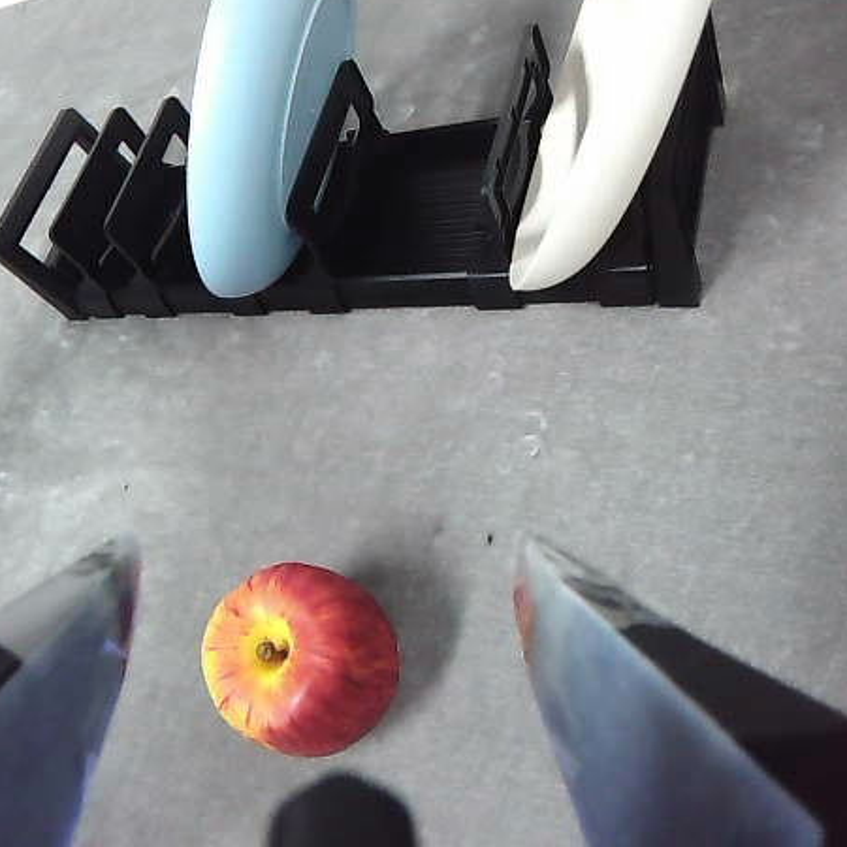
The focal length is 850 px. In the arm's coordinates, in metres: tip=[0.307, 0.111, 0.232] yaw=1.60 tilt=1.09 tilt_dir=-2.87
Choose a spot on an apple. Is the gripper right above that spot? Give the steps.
Apple: pixel (300, 648)
Going straight down, the gripper lands at: (591, 833)
Offset right in the picture ≈ -0.080 m
Offset up in the picture ≈ 0.054 m
Picture right, in the arm's axes = (cos(yaw), sin(yaw)) = (cos(1.60), sin(1.60)) = (-0.029, 1.000)
Picture up, in the arm's axes = (-sin(yaw), cos(yaw)) = (-1.000, -0.029)
Move = offset right * picture right + offset up * picture up = -0.080 * (-0.029, 1.000) + 0.054 * (-1.000, -0.029) = (-0.052, -0.082) m
New position = tip + move = (0.307, 0.111) + (-0.052, -0.082) = (0.255, 0.029) m
Distance to move = sqrt((-0.052)^2 + (-0.082)^2) = 0.097 m
Lined up (within 0.02 m)? 0.097 >= 0.02, so no
